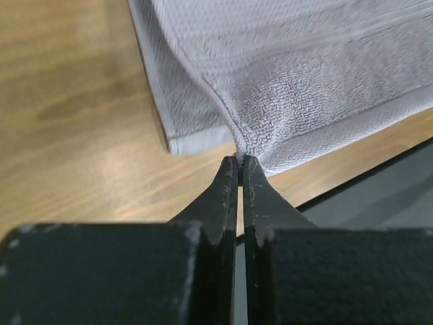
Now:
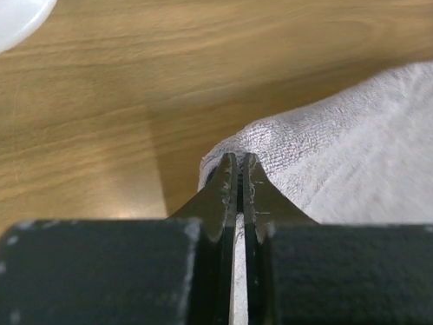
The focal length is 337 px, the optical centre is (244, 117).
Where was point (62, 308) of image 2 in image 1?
on the gripper
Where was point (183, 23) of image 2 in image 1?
out of view
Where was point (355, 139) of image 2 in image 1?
out of view
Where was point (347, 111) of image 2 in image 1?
out of view
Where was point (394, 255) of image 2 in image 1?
on the gripper
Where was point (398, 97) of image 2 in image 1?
out of view
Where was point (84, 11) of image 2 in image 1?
out of view
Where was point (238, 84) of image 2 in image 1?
out of view
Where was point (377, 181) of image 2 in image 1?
out of view
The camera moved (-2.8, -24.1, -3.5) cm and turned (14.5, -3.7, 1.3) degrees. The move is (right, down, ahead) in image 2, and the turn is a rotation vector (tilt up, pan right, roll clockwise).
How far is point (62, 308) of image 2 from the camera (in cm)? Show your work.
Same point in image 1: it moves with the camera, so can't triangulate
Estimated depth ≈ 2.9 cm
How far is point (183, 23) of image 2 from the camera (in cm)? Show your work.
Same point in image 1: out of view, so can't triangulate
Estimated depth ≈ 24.1 cm
